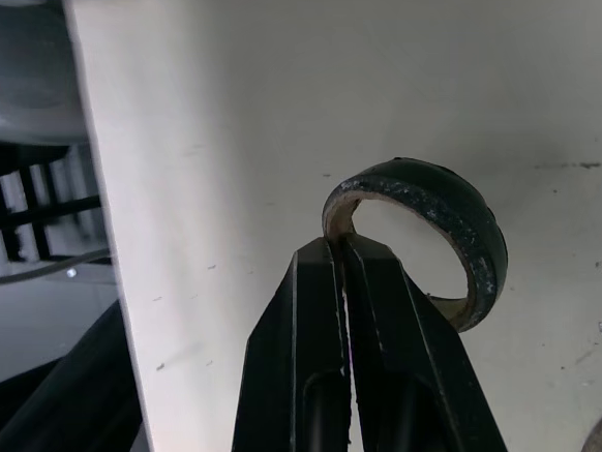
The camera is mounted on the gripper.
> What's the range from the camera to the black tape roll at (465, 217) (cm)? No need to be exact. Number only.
7
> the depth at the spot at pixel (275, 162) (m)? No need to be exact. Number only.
0.12
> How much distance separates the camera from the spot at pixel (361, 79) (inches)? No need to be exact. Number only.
4
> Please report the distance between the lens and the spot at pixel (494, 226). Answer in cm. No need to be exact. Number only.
8
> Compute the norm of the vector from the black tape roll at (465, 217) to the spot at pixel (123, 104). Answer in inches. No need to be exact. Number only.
4
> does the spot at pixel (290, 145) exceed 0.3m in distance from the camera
No.
